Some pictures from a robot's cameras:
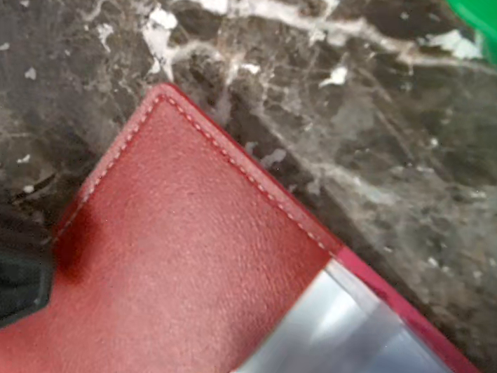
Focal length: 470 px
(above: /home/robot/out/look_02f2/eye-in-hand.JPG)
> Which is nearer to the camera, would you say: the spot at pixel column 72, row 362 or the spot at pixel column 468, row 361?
the spot at pixel column 468, row 361
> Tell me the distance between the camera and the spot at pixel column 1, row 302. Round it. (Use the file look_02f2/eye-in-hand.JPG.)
4 inches
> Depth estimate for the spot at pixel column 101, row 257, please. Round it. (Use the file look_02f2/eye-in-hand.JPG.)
5 inches
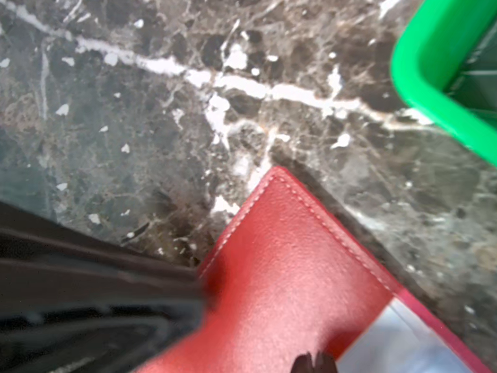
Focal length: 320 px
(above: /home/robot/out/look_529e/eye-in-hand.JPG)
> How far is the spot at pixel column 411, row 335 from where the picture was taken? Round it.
4 inches
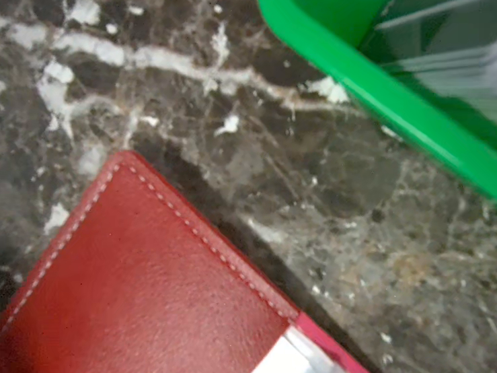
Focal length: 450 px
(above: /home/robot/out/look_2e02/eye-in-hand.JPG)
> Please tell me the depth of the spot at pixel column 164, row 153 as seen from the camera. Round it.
5 inches
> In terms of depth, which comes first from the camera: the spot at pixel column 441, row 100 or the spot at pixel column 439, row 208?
the spot at pixel column 441, row 100
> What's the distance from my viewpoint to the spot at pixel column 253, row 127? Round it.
5 inches
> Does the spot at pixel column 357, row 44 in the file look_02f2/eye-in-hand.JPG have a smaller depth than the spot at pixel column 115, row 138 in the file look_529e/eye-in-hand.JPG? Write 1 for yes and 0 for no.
1
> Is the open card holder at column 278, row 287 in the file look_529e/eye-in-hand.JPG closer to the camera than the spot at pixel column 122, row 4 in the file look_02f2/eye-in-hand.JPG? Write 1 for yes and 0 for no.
1
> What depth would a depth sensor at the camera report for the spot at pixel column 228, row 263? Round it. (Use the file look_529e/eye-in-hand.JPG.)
5 inches
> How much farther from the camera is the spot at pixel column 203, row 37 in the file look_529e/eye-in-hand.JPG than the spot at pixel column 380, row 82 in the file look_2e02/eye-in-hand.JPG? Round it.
3 inches
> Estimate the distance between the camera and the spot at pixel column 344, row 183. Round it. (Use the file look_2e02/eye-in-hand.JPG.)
4 inches
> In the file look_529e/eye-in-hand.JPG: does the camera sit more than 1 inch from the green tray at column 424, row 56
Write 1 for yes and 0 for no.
1
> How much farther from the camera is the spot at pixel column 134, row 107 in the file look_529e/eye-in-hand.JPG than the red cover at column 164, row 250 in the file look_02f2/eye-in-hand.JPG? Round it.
1 inch
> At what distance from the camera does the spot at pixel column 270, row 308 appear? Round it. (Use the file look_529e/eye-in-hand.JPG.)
5 inches
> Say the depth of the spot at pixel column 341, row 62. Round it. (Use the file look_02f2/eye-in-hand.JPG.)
5 inches
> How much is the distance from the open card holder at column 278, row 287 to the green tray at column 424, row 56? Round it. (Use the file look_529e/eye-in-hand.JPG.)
3 inches
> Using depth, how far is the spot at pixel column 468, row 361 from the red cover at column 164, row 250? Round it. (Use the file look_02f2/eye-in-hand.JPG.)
3 inches
